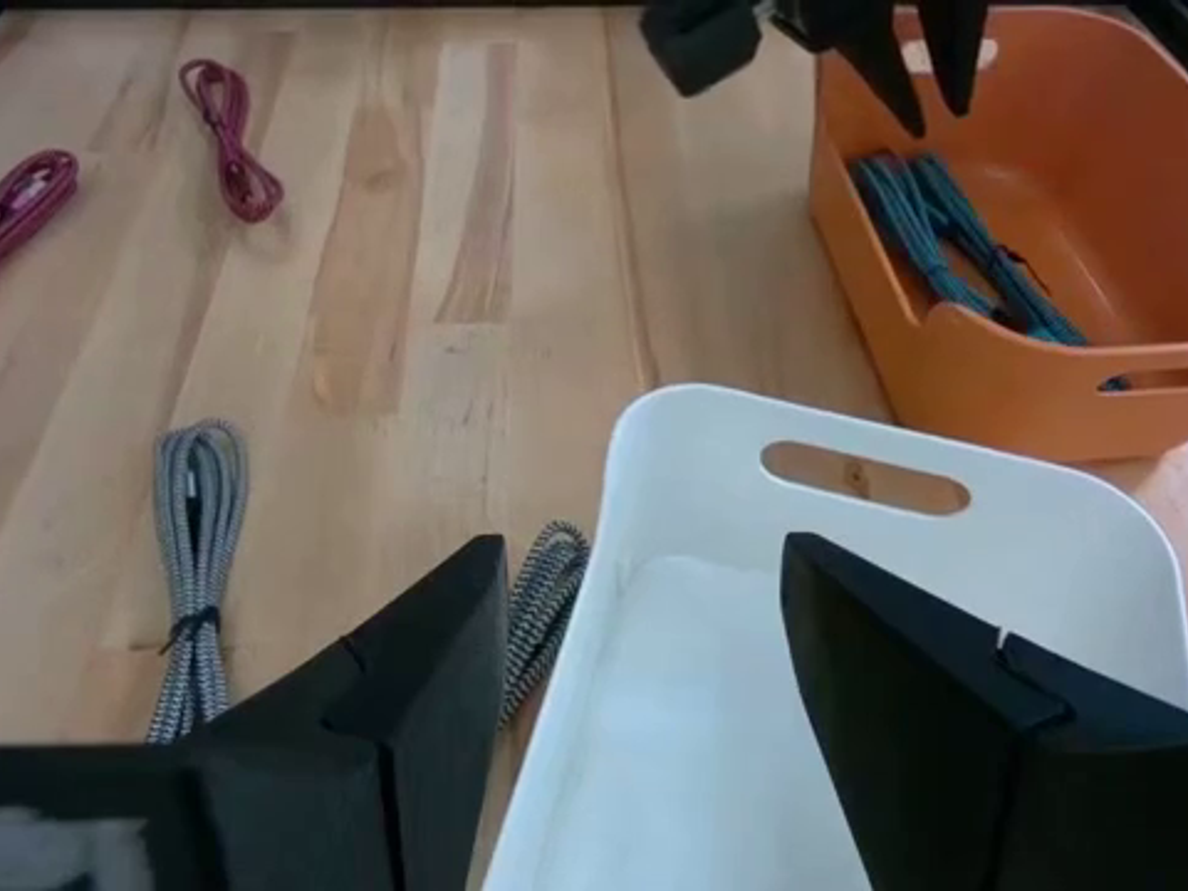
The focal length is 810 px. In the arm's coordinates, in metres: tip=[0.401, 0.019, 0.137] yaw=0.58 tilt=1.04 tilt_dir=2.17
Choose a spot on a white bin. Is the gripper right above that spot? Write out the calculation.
White bin: at (728, 657)
Spot straight below the gripper: (644, 836)
Error right in the image: about 0.029 m
Error up in the image: about 0.053 m
Image right, in the arm's axes = (cos(yaw), sin(yaw)) = (cos(0.58), sin(0.58)) = (0.836, 0.548)
Image up, in the arm's axes = (-sin(yaw), cos(yaw)) = (-0.548, 0.836)
Move = error right * image right + error up * image up = 0.029 * (0.836, 0.548) + 0.053 * (-0.548, 0.836) = (-0.005, 0.060) m
Goal = tip + move = (0.401, 0.019) + (-0.005, 0.060) = (0.396, 0.079) m
Distance to move = sqrt((-0.005)^2 + 0.060^2) = 0.060 m
Lined up (within 0.02 m)? 0.060 >= 0.02, so no
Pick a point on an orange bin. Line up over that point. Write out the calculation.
Orange bin: at (1110, 248)
Spot straight below the gripper: (644, 836)
Error right in the image: about 0.216 m
Error up in the image: about 0.239 m
Image right, in the arm's axes = (cos(yaw), sin(yaw)) = (cos(0.58), sin(0.58)) = (0.836, 0.548)
Image up, in the arm's axes = (-sin(yaw), cos(yaw)) = (-0.548, 0.836)
Move = error right * image right + error up * image up = 0.216 * (0.836, 0.548) + 0.239 * (-0.548, 0.836) = (0.050, 0.318) m
Goal = tip + move = (0.401, 0.019) + (0.050, 0.318) = (0.451, 0.337) m
Distance to move = sqrt(0.050^2 + 0.318^2) = 0.322 m
Lined up to begin with (within 0.02 m)? 0.322 >= 0.02, so no
